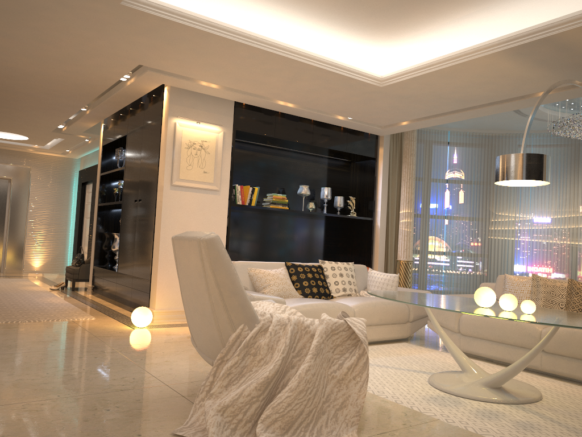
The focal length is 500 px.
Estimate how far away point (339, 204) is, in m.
7.601
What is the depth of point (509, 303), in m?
3.302
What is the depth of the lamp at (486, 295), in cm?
350.2
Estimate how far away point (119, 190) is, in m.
7.571
